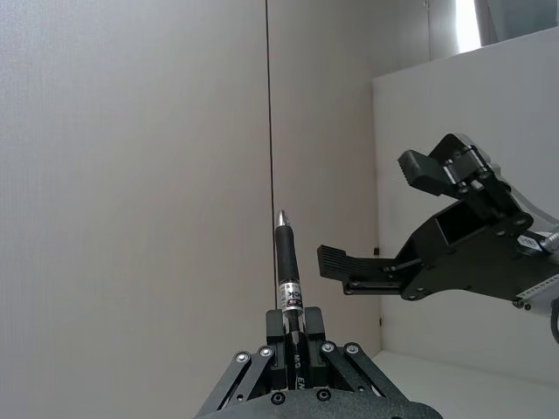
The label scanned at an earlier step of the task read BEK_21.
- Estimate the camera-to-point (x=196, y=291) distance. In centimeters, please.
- 43.8 centimetres.
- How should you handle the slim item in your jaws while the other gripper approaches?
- Hold it steady and upright, and don't let go until the other gripper has a firm grasp.
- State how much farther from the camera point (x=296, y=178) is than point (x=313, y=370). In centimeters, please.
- 46.1 centimetres.
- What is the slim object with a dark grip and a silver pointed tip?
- Pen
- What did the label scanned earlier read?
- BEK_21
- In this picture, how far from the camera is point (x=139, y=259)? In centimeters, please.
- 38.0 centimetres.
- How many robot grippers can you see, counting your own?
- Two grippers
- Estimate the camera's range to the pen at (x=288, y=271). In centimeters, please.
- 19.0 centimetres.
